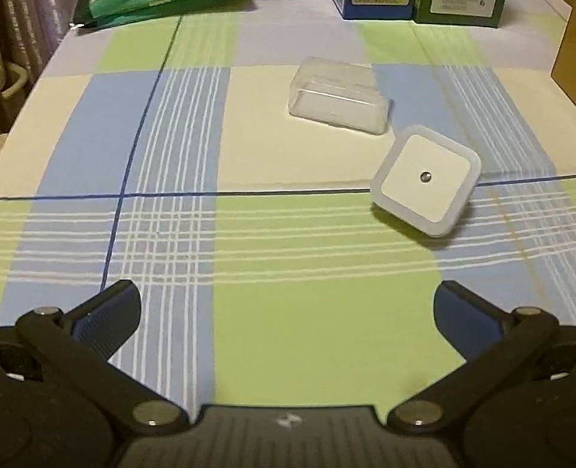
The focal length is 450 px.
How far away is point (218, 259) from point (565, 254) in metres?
0.25

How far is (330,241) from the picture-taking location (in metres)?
0.30

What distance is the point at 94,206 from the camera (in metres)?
0.31

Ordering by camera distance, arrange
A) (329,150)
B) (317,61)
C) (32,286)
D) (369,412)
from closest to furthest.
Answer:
1. (369,412)
2. (32,286)
3. (329,150)
4. (317,61)

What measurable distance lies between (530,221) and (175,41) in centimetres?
39.9

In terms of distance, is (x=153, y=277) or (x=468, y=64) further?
(x=468, y=64)

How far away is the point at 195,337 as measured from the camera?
0.25 metres

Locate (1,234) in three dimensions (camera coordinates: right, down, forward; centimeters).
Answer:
(-21.4, 0.7, 28.7)

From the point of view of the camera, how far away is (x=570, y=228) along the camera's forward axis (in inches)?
12.00

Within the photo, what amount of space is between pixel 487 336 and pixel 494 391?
0.04 metres

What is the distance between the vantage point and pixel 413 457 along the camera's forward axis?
0.06 meters

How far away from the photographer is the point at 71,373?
7.2 cm

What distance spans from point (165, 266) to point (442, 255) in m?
0.18

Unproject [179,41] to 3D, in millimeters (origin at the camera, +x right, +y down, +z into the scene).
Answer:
(-121, -210, 452)

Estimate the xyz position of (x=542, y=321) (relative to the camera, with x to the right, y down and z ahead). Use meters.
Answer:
(0.057, 0.022, 0.089)

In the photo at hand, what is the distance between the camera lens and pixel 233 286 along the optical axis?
10.79 inches

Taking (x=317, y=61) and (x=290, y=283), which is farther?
(x=317, y=61)

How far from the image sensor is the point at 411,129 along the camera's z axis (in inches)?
11.72

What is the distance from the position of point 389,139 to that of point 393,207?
0.302ft

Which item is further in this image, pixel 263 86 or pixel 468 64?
pixel 468 64

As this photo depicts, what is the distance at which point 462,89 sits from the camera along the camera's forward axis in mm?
412

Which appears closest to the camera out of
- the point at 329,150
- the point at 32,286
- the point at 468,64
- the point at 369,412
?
the point at 369,412

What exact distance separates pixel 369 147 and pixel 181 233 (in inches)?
6.50
